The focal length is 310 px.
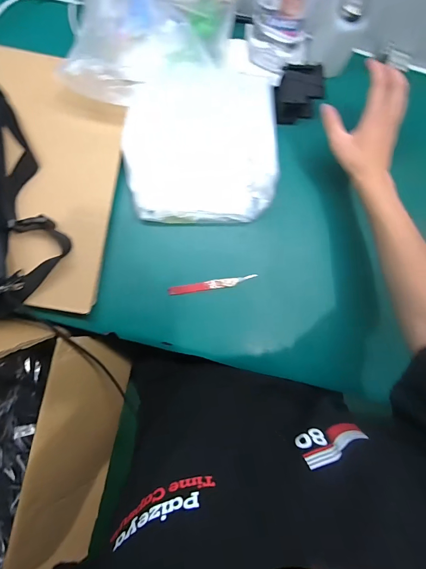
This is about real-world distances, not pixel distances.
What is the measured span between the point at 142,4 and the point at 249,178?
28.3 cm

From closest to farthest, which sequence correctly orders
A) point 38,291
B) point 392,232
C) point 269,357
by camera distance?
point 392,232
point 38,291
point 269,357

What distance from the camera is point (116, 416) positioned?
2.129 feet

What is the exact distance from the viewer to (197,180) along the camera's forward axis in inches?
20.46

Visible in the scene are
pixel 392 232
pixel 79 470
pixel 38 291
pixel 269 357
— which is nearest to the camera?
pixel 392 232

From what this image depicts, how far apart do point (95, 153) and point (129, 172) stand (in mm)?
60

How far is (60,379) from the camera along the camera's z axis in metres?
0.498

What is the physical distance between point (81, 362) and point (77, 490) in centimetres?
27.6

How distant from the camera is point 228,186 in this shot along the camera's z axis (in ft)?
1.715

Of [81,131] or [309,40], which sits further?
[309,40]

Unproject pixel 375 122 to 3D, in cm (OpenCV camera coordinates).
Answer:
(22.1, -22.1, 42.6)

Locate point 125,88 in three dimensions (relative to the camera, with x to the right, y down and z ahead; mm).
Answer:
(-135, -302, 483)

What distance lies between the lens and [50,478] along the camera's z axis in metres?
0.527

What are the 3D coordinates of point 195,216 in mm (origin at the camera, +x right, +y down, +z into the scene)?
(-29, -109, 505)

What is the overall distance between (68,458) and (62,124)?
22.14 inches

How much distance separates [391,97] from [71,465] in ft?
2.575

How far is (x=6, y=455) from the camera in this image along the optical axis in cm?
57.7

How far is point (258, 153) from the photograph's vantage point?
519 millimetres

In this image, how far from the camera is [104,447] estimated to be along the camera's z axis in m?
0.646

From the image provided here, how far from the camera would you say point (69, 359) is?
50.2 centimetres

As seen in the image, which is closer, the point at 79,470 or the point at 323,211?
the point at 323,211

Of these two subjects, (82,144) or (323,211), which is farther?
(323,211)

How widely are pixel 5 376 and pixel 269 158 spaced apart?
60.1cm
